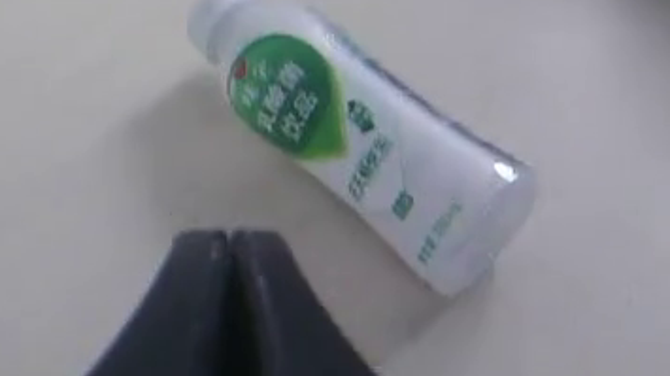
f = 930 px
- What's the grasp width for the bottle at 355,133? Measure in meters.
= 0.057
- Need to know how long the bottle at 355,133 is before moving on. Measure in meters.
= 0.183
